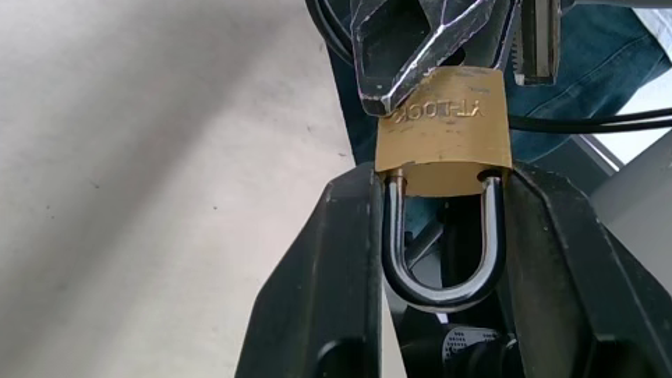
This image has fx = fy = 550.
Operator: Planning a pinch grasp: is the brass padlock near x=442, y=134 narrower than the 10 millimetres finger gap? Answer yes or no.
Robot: No.
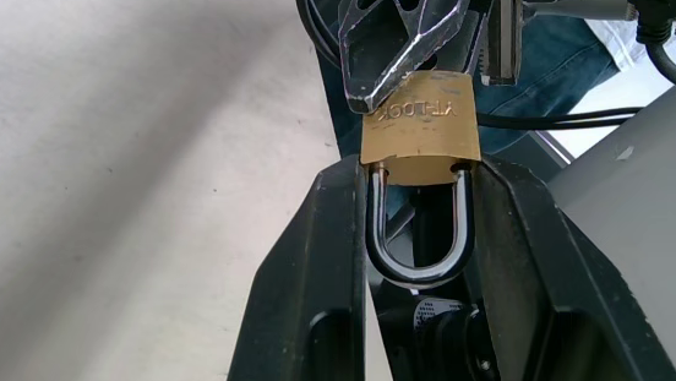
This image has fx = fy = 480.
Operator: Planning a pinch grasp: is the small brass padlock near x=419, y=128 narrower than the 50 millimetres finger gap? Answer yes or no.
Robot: Yes.
